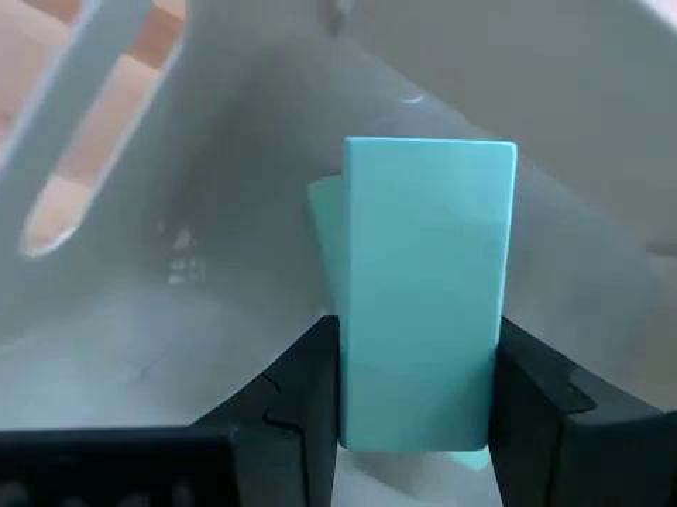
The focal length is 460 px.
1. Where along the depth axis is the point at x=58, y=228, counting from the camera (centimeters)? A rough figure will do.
I'd estimate 15 centimeters.
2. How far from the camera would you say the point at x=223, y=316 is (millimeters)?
Maybe 161 millimeters.
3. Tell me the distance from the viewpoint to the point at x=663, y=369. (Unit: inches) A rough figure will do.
I'd say 7 inches.
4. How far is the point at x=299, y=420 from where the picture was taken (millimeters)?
Approximately 65 millimeters.
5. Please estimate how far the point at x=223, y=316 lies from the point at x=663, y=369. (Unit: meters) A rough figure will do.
Roughly 0.17 meters in a straight line.
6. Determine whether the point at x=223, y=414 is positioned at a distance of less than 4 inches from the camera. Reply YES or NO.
YES
